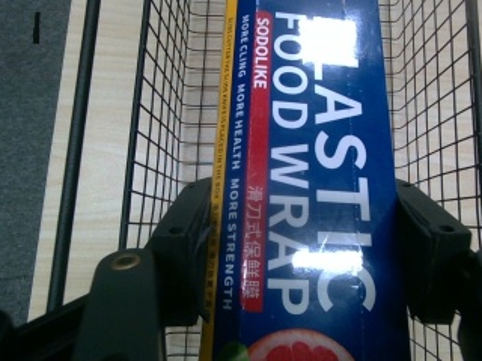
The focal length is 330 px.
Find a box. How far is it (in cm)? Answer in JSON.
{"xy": [306, 301], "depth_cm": 7.5}
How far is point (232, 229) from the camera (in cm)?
8.1
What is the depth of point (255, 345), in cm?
7.1
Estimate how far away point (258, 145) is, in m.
0.086
